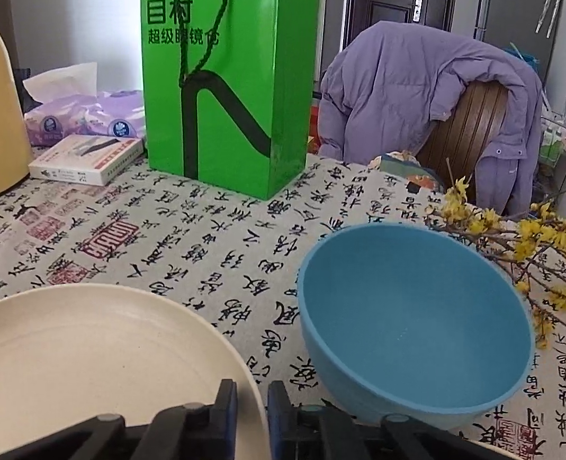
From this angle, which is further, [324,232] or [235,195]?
[235,195]

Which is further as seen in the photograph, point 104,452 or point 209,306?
point 209,306

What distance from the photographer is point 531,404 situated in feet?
0.748

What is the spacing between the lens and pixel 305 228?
14.89 inches

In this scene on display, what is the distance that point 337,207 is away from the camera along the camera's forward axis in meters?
0.417

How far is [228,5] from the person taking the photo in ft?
1.065

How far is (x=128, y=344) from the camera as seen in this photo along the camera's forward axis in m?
0.179

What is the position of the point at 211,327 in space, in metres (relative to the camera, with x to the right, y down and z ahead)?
(-0.032, 0.043, 0.168)

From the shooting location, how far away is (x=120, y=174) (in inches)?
17.94

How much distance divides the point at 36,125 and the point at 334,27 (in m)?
4.121

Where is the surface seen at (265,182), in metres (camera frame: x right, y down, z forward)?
(-0.018, -0.049, 0.406)

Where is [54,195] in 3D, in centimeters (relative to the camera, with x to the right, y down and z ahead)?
(-26.7, -5.0, 41.1)

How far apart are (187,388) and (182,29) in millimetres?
338

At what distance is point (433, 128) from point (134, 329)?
905 mm

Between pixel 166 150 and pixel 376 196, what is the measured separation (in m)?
0.247

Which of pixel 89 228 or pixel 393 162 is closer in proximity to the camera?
pixel 89 228

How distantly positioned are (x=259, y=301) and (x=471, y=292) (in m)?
0.157

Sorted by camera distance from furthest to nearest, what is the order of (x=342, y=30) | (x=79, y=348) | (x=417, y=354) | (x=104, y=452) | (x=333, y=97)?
(x=342, y=30)
(x=333, y=97)
(x=417, y=354)
(x=79, y=348)
(x=104, y=452)

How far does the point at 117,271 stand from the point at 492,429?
1.033 ft

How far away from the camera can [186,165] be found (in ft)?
1.450

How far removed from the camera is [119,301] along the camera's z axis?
0.622ft

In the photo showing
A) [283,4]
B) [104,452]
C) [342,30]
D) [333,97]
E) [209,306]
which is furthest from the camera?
[342,30]

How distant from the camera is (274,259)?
0.337 metres
